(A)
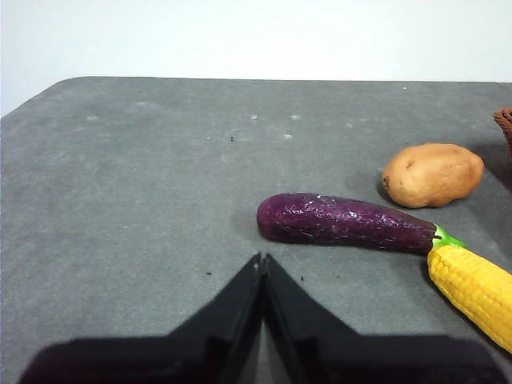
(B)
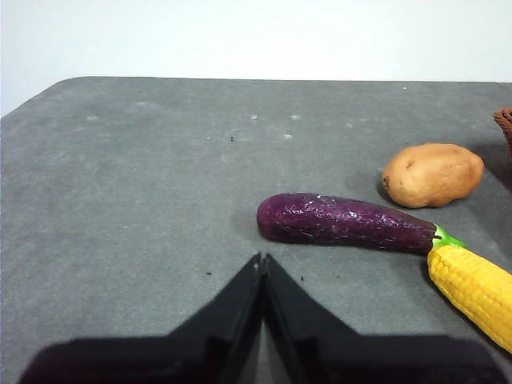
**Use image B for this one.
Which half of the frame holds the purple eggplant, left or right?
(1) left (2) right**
2

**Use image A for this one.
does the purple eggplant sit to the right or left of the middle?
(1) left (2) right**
2

